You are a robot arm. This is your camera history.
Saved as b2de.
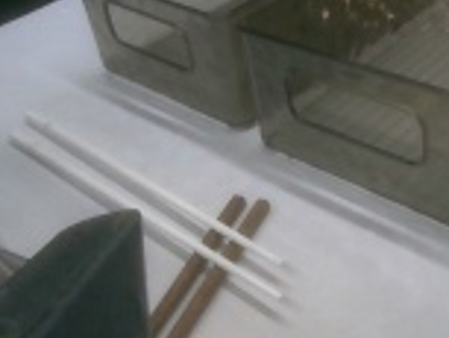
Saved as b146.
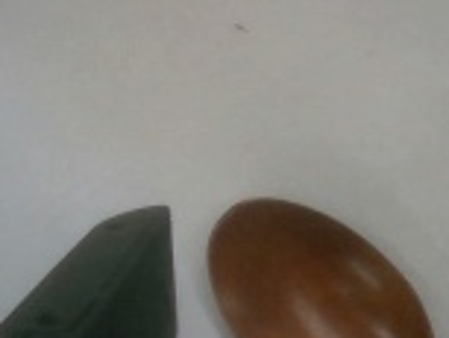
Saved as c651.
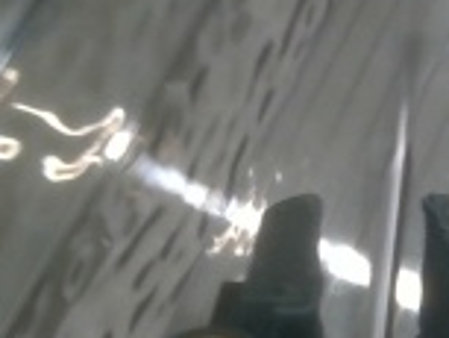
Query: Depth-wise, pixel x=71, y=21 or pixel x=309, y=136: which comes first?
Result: pixel x=71, y=21
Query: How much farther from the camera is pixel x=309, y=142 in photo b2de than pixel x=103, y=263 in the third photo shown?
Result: 20.9 centimetres
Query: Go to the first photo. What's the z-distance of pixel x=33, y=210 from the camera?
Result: 37.5 centimetres
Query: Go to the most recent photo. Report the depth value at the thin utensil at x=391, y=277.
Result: 17.9 centimetres
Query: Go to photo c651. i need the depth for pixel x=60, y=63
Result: 15.0 centimetres
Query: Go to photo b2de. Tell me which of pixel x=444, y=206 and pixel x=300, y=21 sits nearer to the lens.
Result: pixel x=444, y=206
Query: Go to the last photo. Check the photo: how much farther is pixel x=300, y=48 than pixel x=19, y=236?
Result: 3.5 centimetres
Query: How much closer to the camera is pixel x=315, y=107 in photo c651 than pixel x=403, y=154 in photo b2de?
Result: 12.5 centimetres
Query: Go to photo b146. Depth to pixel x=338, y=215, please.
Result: 17.4 centimetres
